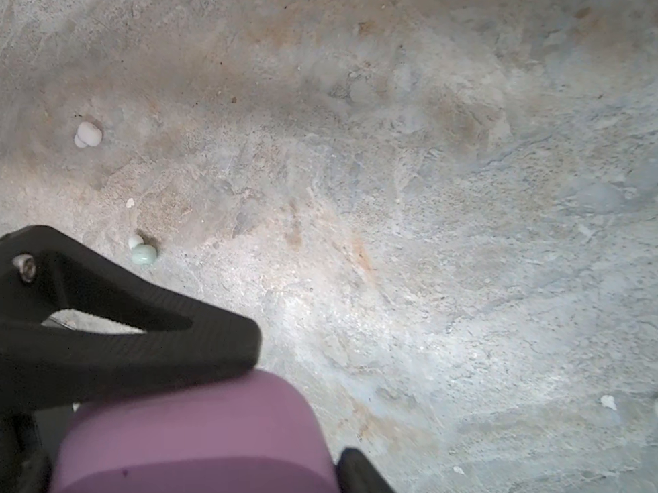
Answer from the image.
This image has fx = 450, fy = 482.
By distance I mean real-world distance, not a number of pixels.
Distance between the spot at pixel <269, 25> and the spot at pixel <635, 199> please
=> 19.8 centimetres
distance from camera to the spot at pixel <166, 252>?
=> 33.4 centimetres
What's the camera depth reading for the spot at pixel <640, 242>?
=> 25.9 centimetres
